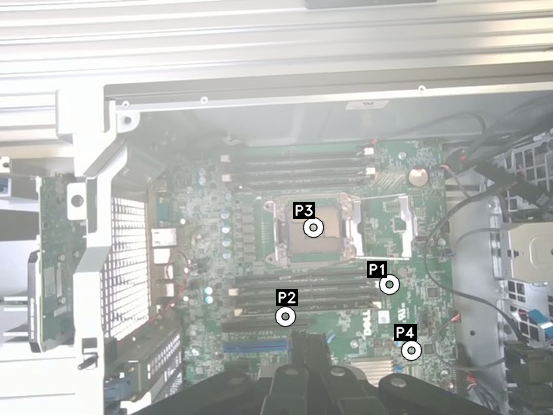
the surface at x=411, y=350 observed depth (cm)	35.0
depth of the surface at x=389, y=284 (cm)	35.4
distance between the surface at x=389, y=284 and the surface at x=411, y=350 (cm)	7.1
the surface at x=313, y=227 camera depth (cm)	35.6
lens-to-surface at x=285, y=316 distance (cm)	35.3
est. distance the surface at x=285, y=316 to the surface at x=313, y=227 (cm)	9.7
